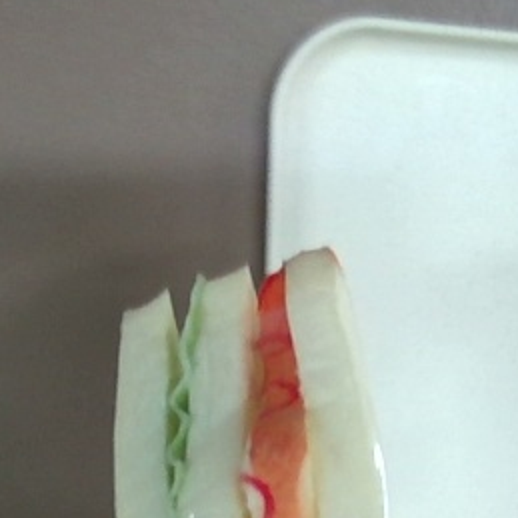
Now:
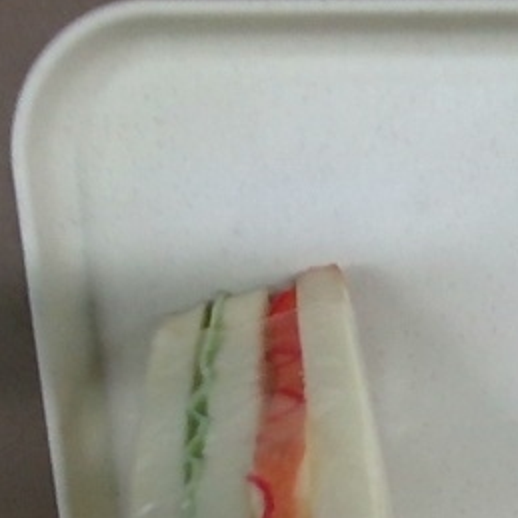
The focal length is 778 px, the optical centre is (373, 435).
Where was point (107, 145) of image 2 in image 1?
[323, 103]
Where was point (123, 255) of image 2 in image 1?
[323, 176]
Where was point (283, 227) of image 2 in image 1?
[427, 167]
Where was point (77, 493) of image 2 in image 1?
hidden
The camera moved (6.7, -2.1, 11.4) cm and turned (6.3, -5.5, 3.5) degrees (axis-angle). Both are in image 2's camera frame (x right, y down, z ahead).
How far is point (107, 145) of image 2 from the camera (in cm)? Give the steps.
Match in image 1: (323, 103)
Lens distortion: small
Without the rotation = (323, 103) rotated by (-6.3, 5.5, -3.5) degrees = (381, 202)
Shift in x = 381 - 107 = 274 px
Pixels from centre = 381 - 373 = 8 px
Depth = (focal length * move right - pixels from centre * move ahead) / shift = (778 * 6.7 - 8 * 11.4) / 274 = (5212.6 - 91.2) / 274 = 5121.4 / 274 = 18.7 cm
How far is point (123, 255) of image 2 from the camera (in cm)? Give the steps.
Match in image 1: (323, 176)
Lens distortion: small
Without the rotation = (323, 176) rotated by (-6.3, 5.5, -3.5) degrees = (386, 270)
Shift in x = 386 - 123 = 263 px
Pixels from centre = 386 - 373 = 13 px
Depth = (focal length * move right - pixels from centre * move ahead) / shift = (778 * 6.7 - 13 * 11.4) / 263 = (5212.6 - 148.2) / 263 = 5064.4 / 263 = 19.3 cm
